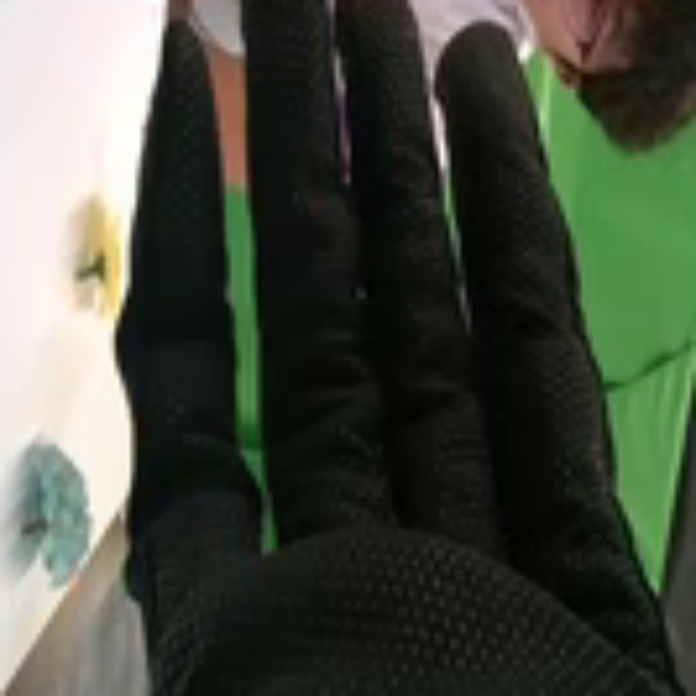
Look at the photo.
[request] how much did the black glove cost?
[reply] Can't tell from the photo.
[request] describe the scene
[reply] A black textured glove with its fingers extended fills most of the view. Behind it are a bright green backdrop and a white surface with small colorful items on it. Part of a person's head with dark hair shows at the top right.
[request] Checking: how far is the blue-green flower at (49, 510) from my camera right now, in cm?
[reply] approximately 33.5 cm
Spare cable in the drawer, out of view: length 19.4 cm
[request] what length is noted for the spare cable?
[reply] 19.4 cm
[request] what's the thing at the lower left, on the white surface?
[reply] A blue-green flower.
[request] Report the depth value at the yellow flower at (102, 253). [cm]
[reply] approximately 37.8 cm
